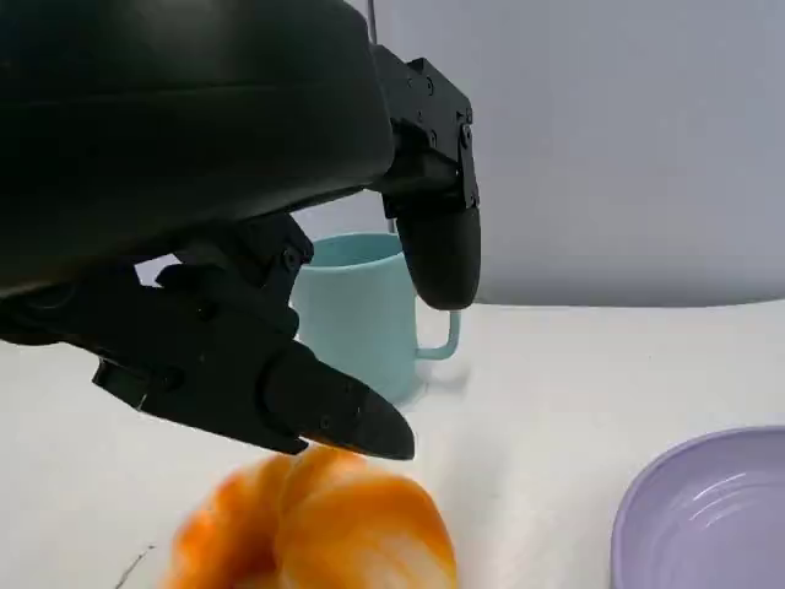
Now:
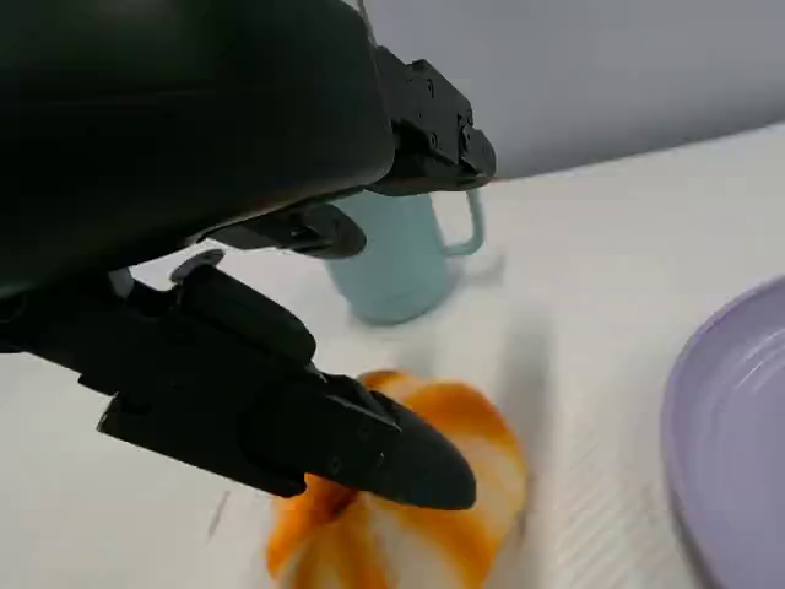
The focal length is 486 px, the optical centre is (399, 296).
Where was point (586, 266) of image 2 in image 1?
[546, 393]
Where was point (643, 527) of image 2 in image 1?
out of view
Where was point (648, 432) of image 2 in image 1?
[587, 556]
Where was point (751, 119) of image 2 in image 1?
[702, 297]
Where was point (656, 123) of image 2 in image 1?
[622, 282]
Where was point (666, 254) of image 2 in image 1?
[620, 396]
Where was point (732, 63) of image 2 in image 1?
[689, 247]
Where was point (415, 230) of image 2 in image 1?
[395, 322]
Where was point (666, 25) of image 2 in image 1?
[639, 203]
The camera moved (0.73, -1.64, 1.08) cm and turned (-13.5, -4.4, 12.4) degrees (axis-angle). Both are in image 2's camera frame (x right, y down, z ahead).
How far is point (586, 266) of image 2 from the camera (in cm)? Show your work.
In image 1: (546, 393)
Lens distortion: small
With the camera's turn undone = (546, 393) rotated by (13.5, 4.4, -12.4) degrees = (591, 241)
Shift in y = 241 − 266 = -25 px
Pixels from centre = 241 − 296 = -55 px
Depth = (focal length × move down − pixels from centre × move ahead) / shift = (486 × (-1.64) − (-55) × 1.08) / (-25) = (-797.04 − (-59.4)) / (-25) = -737.64 / (-25) = 29.5 cm
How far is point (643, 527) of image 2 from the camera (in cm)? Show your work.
In image 1: out of view, so can't triangulate
Depth ≈ 16.6 cm
